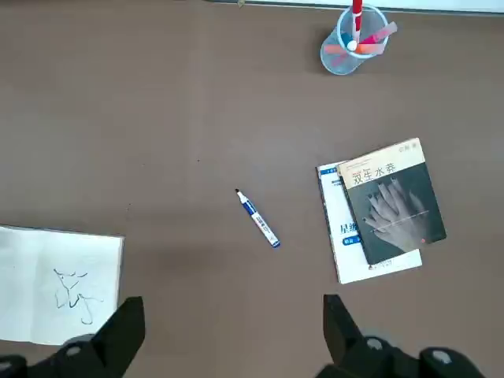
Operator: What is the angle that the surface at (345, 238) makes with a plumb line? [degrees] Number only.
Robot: 87
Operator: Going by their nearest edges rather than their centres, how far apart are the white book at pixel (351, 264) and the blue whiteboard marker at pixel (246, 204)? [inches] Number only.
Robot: 4
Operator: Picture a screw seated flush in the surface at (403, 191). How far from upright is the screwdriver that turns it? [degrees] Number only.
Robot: 3
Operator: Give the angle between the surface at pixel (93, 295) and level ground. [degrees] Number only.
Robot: 3
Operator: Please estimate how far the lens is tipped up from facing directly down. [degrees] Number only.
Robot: 4
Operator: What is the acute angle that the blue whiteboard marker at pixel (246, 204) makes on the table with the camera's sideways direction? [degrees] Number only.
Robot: 54
